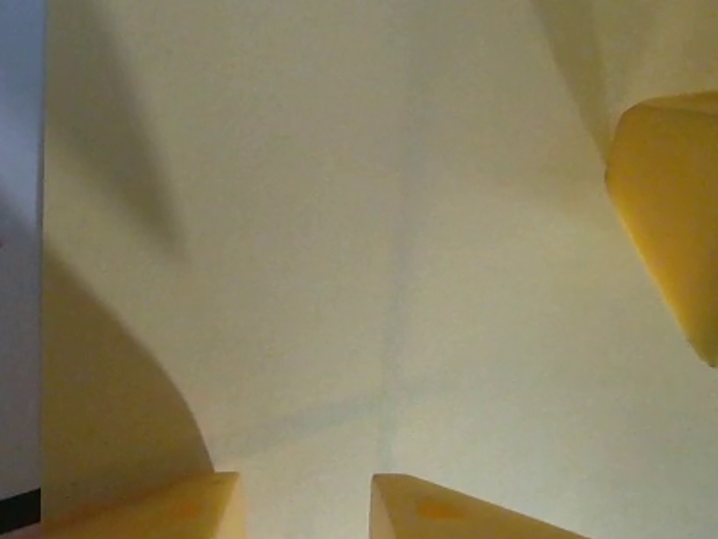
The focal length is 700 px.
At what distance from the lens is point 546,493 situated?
6.22 inches

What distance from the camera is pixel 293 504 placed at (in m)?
0.10

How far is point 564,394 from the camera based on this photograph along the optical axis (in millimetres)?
155

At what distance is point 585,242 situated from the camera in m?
0.15

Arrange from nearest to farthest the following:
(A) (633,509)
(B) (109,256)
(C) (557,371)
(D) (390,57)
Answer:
(B) (109,256)
(D) (390,57)
(C) (557,371)
(A) (633,509)

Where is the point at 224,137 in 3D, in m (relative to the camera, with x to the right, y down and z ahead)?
(-0.016, -0.016, 0.083)

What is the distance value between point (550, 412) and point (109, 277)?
0.347 feet

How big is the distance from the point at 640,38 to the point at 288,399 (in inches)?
4.06

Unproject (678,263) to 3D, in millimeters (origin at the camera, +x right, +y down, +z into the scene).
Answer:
(42, -1, 97)

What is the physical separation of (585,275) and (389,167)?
6.6 centimetres

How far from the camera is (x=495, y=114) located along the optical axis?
0.12m

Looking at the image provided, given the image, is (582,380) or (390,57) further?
(582,380)

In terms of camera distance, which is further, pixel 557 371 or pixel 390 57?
pixel 557 371

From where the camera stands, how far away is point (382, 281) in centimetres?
10.8

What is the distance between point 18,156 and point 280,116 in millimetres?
34

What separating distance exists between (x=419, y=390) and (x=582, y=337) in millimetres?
53

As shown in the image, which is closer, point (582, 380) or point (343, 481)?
point (343, 481)

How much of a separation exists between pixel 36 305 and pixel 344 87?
4.9 cm

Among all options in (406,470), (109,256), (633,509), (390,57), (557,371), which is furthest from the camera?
(633,509)

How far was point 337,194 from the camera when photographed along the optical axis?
3.86 inches

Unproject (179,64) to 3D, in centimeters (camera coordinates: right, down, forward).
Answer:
(-2.0, -2.3, 7.7)

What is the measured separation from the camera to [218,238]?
86 mm

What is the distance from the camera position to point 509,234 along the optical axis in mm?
130
